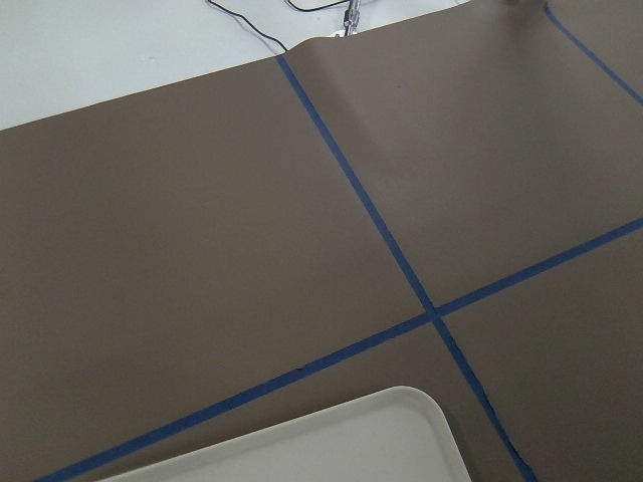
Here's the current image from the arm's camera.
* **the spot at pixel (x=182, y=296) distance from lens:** 17.4 in.
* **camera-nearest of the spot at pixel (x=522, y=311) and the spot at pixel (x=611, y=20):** The spot at pixel (x=522, y=311).
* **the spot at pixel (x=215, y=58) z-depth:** 30.2 in.
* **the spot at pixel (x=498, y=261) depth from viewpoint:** 18.5 in.
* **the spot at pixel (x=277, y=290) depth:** 17.6 in.
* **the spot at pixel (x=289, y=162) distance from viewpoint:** 20.7 in.
